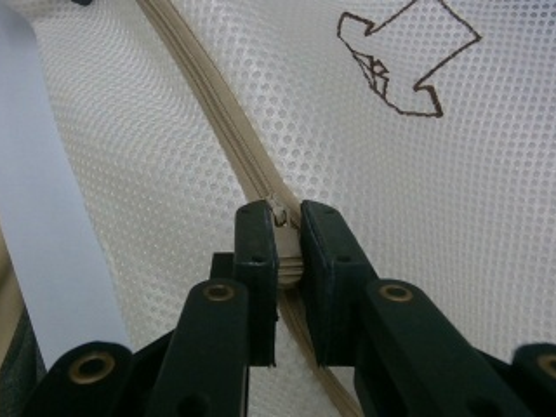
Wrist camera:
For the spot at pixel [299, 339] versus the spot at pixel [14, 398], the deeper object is the spot at pixel [14, 398].
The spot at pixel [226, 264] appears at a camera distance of 0.082 m.
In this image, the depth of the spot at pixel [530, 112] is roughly 0.168 m.
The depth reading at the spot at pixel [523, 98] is 0.170 m.
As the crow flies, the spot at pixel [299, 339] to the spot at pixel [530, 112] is 0.145 m.
